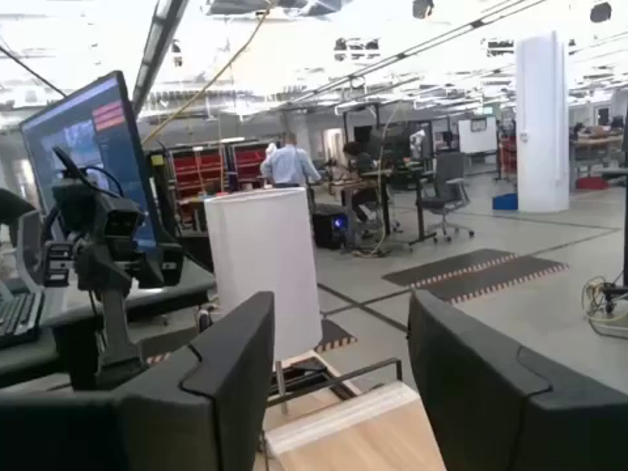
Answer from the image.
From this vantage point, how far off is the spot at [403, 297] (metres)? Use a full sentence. The camera sees the spot at [403, 297] at a depth of 3.29 m.
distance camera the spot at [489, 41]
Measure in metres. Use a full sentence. The distance between the camera and the spot at [489, 41] comes out to 5.08 m.
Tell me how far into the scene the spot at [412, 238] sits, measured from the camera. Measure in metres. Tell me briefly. The spot at [412, 238] sits 4.85 m from the camera.
